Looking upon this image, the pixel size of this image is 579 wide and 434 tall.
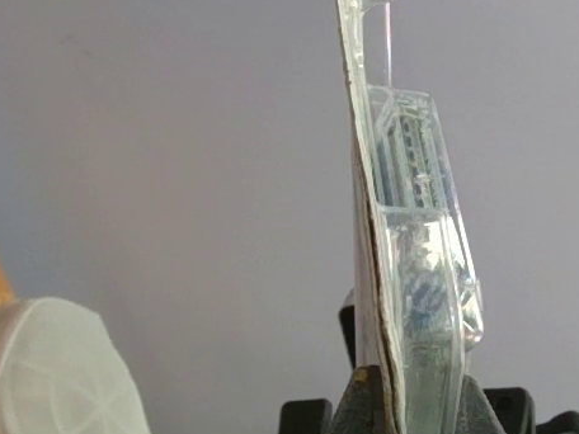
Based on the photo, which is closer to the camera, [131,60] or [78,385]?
[78,385]

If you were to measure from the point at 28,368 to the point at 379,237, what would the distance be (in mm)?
470

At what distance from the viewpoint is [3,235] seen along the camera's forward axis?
0.800 metres

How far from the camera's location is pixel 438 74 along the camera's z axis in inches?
31.45

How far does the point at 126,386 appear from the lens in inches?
24.06

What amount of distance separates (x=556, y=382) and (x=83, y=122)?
52.1cm

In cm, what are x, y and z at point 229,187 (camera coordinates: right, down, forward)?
(-5.3, -2.7, 80.9)

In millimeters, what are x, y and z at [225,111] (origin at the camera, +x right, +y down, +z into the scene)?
(-56, -99, 809)

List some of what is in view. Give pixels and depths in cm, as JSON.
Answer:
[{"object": "card", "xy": [403, 185], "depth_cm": 12.0}]

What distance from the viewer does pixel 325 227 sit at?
2.642 ft

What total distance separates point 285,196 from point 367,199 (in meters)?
0.693

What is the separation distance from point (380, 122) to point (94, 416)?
48.2cm

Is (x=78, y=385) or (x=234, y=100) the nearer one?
(x=78, y=385)

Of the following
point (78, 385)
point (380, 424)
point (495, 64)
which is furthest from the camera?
point (495, 64)

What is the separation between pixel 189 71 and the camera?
0.811 m

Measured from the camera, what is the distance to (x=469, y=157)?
2.616 ft

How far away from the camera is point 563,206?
79.3 cm

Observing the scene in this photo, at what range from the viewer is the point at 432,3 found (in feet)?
2.621
